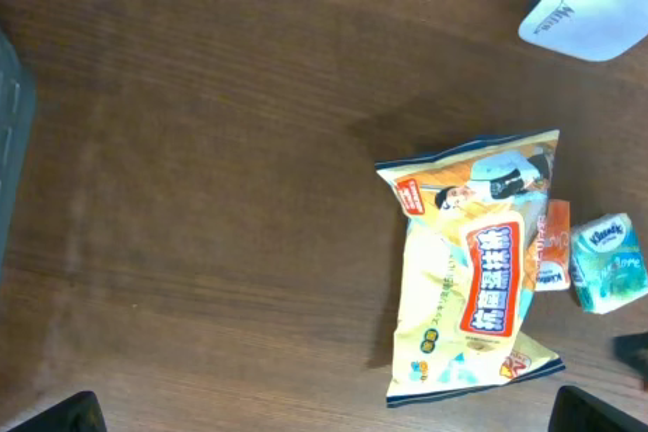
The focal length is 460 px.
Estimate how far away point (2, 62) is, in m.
0.30
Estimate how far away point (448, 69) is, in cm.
38.6
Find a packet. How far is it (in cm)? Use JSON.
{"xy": [551, 281], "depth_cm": 37.5}
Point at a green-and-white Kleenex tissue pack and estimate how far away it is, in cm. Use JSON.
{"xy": [608, 271], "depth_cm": 38.0}
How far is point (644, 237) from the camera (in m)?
0.41
